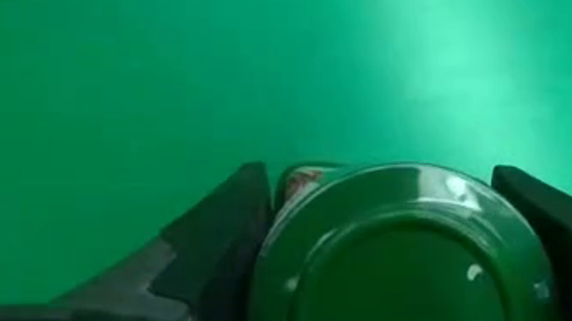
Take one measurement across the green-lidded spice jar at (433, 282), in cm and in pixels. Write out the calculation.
Real size ≈ 4.1 cm
Endpoints: (253, 282), (552, 282)
Size in pixels = 552 − 253 = 299 px
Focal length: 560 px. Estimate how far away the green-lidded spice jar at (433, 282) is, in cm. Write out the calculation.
Distance = focal length × real size / size in pixels = 560 × 4.1 / 299 = 7.7 cm
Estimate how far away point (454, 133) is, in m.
0.19
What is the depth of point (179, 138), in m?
0.19
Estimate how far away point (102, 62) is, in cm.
19.6
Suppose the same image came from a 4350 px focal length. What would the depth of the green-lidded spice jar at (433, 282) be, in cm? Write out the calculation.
Distance = focal length × real size / size in pixels = 4350 × 4.1 / 299 = 59.6 cm
